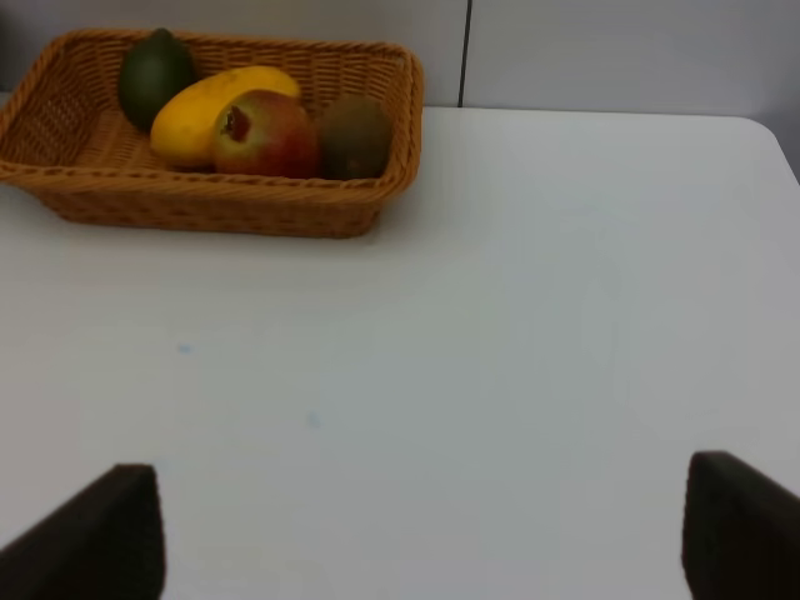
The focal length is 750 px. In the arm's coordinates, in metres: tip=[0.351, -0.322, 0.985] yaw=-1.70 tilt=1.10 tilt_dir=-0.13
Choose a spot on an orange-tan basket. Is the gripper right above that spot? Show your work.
Orange-tan basket: pixel (189, 208)
Where the gripper would land: below the picture
Offset right in the picture ≈ -0.147 m
Offset up in the picture ≈ 0.341 m
Picture right, in the arm's axes = (cos(yaw), sin(yaw)) = (cos(-1.70), sin(-1.70)) = (-0.129, -0.992)
Picture up, in the arm's axes = (-sin(yaw), cos(yaw)) = (0.992, -0.129)
Move = offset right * picture right + offset up * picture up = -0.147 * (-0.129, -0.992) + 0.341 * (0.992, -0.129) = (0.357, 0.102) m
Goal = tip + move = (0.351, -0.322) + (0.357, 0.102) = (0.708, -0.220) m
Length of the move = sqrt(0.357^2 + 0.102^2) = 0.371 m
Lined up (within 0.02 m)? 0.371 >= 0.02, so no
